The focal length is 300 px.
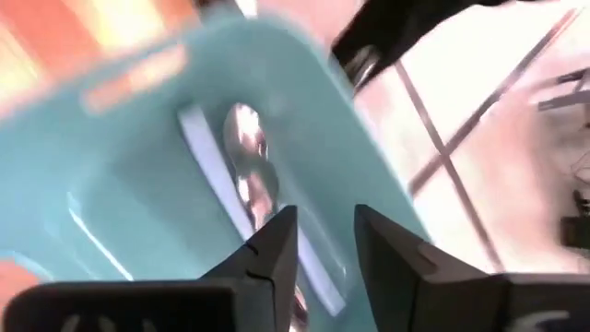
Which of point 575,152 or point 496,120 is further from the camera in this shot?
point 575,152

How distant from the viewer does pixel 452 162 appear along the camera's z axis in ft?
5.835

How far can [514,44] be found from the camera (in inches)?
93.28

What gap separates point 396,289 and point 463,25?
7.941 feet

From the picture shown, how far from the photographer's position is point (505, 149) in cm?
212.2

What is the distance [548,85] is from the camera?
8.550 feet

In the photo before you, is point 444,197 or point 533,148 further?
point 533,148

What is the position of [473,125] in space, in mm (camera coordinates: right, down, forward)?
(1127, -262, 1938)

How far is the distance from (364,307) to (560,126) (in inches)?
132.13

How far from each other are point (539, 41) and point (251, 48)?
3.430 m

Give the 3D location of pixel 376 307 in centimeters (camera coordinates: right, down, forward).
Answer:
(2.1, 4.0, 8.3)

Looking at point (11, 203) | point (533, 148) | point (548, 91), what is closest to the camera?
point (11, 203)

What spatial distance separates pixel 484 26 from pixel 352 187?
2.575 m

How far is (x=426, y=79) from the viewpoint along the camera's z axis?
1725mm

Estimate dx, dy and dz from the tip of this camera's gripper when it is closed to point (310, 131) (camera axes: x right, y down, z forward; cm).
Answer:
(-0.5, -3.9, 6.5)

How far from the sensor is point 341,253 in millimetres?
217

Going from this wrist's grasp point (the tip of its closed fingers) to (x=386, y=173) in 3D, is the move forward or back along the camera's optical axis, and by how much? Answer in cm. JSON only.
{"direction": "forward", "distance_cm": 5.0}

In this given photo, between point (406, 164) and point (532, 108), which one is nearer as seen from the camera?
point (406, 164)

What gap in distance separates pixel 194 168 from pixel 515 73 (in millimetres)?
2867

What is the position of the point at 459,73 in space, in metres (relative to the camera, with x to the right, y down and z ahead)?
(1.026, -0.598, 1.917)

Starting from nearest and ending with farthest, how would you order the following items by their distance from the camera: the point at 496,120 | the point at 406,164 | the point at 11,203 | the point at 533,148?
the point at 11,203 → the point at 406,164 → the point at 496,120 → the point at 533,148

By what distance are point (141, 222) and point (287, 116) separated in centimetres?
10.1

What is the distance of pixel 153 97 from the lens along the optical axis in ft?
0.565

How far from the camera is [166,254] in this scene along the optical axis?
0.167 meters

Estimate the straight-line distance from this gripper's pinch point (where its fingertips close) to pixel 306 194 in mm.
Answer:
99

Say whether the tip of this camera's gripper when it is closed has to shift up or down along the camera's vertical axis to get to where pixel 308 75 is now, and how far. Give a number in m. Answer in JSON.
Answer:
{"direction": "up", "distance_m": 0.064}

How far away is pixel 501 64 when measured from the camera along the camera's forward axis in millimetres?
2229
